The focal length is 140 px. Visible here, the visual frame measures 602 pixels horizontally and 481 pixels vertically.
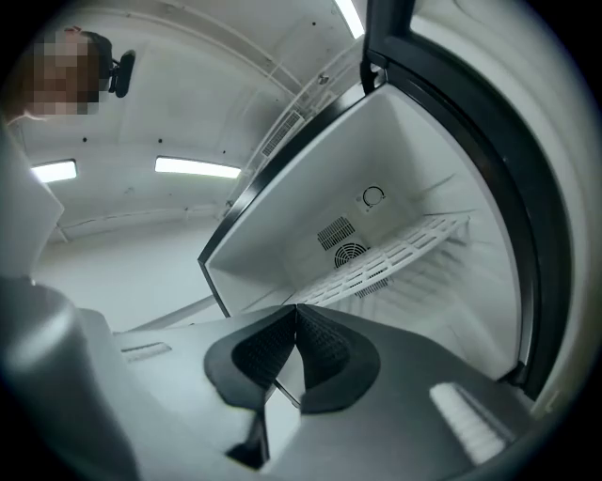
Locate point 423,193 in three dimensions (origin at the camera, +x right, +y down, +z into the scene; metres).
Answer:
(0.182, -0.064, 0.164)

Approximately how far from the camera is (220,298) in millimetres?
230

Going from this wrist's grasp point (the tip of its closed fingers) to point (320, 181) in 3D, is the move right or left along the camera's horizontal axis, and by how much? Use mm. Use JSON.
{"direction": "right", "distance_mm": 37}

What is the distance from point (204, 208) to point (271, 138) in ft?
5.953

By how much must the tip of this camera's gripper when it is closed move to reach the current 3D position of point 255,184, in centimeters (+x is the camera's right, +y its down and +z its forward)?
(-4.6, -11.6, 5.3)

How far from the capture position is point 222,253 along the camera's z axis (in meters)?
0.224

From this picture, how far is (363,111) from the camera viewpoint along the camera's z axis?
10.7cm

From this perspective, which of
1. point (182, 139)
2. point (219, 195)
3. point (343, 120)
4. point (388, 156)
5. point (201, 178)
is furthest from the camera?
point (219, 195)

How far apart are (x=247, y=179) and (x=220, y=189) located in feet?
2.005

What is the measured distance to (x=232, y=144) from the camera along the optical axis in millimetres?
2069

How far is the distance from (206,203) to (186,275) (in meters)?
1.424

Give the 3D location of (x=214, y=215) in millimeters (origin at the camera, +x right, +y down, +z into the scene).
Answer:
(-1905, -481, 2916)

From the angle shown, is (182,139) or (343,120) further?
(182,139)

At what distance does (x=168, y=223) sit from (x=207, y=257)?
2965mm

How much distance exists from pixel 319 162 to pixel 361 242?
0.708 ft

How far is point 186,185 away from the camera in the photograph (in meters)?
2.054

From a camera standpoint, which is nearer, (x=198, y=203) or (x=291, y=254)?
(x=291, y=254)

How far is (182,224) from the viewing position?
2.303 metres

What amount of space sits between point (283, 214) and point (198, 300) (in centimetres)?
253.7

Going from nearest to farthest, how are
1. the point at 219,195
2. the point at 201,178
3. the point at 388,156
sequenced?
the point at 388,156 < the point at 201,178 < the point at 219,195

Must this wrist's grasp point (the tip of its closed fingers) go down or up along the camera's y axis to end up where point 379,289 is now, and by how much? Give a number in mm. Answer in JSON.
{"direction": "down", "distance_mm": 72}

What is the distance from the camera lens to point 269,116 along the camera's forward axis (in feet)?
6.470

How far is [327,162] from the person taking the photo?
0.161 metres

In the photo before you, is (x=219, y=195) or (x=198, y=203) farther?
(x=219, y=195)

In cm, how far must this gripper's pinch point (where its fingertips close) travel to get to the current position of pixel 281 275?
26.9

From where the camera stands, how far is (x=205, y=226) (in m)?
2.646

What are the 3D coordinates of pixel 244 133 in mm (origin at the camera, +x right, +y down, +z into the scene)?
(-943, -1761, 2023)
